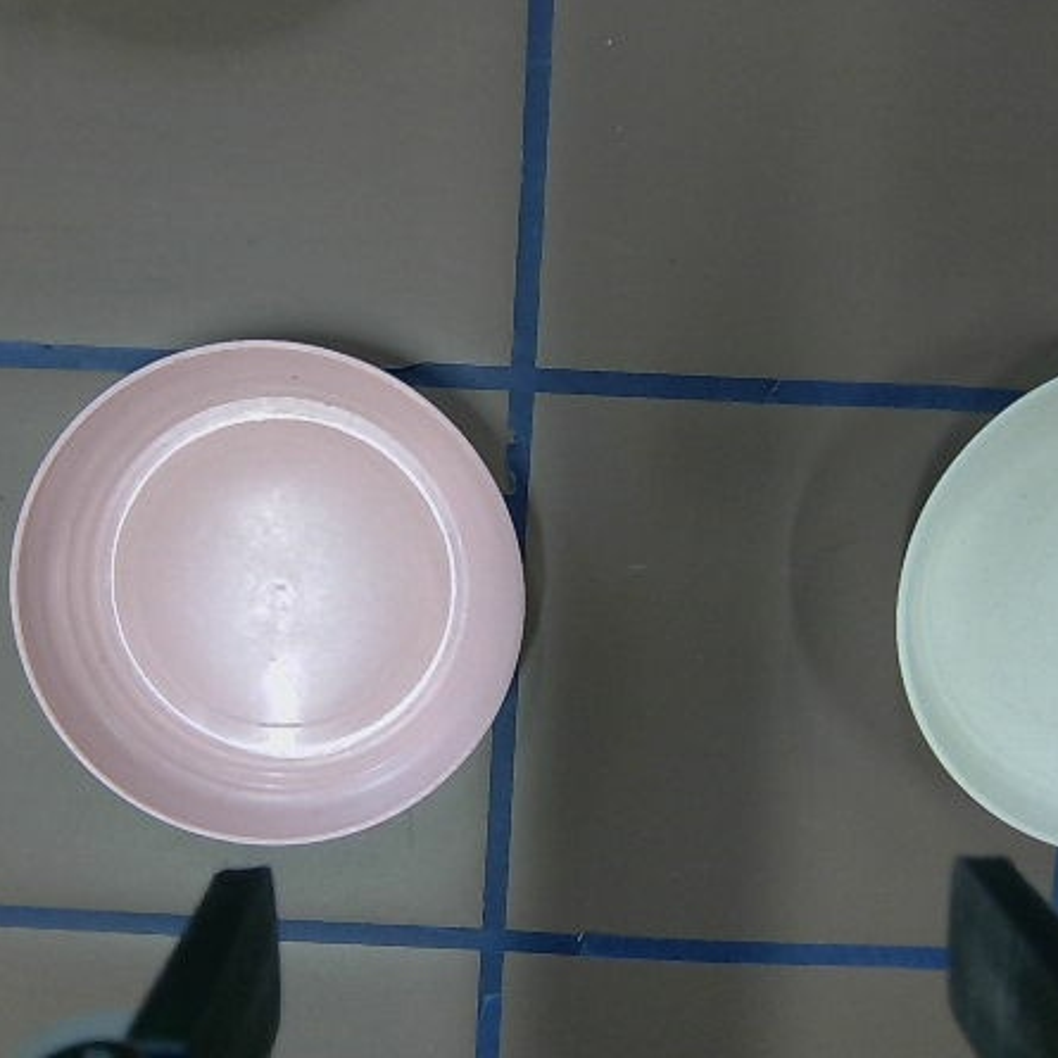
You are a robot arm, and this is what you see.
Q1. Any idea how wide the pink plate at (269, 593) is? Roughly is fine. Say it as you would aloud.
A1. Twenty-one centimetres.

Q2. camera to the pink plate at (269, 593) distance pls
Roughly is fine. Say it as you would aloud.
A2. Forty-six centimetres.

